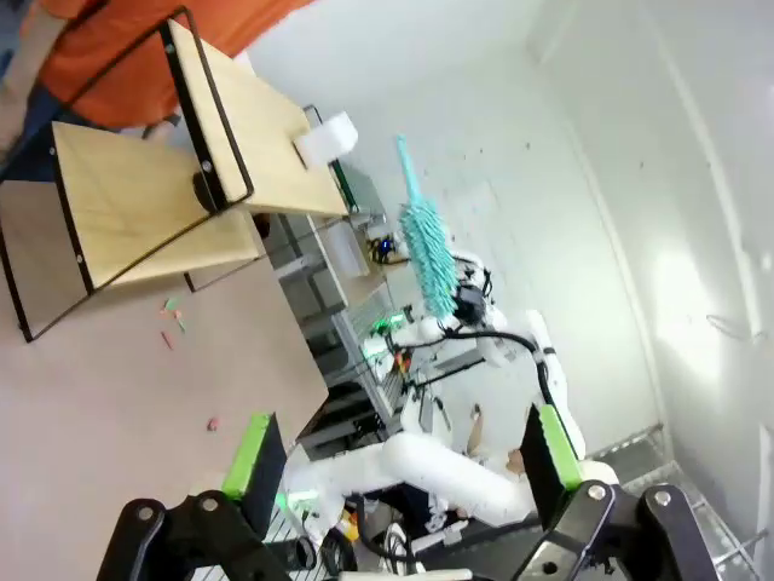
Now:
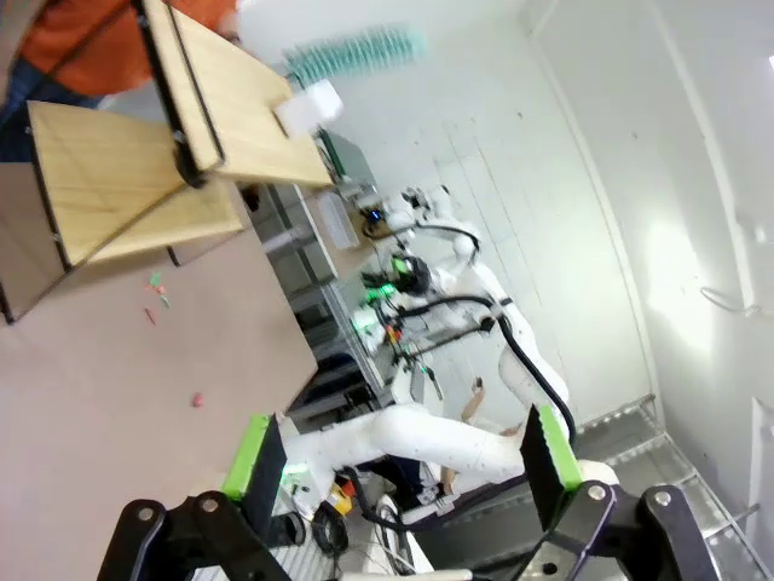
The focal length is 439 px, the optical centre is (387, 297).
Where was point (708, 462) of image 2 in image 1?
[715, 489]
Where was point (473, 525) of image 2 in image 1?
[479, 555]
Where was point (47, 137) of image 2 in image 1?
[71, 159]
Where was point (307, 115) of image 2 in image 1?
[326, 147]
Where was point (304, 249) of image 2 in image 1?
[313, 278]
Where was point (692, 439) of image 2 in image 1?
[700, 467]
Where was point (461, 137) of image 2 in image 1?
[470, 168]
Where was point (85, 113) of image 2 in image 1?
[108, 137]
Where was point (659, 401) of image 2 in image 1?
[667, 429]
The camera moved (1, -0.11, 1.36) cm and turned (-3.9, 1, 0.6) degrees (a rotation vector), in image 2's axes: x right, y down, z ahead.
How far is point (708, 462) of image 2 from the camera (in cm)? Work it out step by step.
Same point in image 1: (715, 489)
Lens distortion: too large to triangulate
Depth by eye ≈ 272.3 cm
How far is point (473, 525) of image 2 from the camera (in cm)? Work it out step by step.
Same point in image 1: (479, 555)
Lens distortion: too large to triangulate
Depth by eye ≈ 342.4 cm
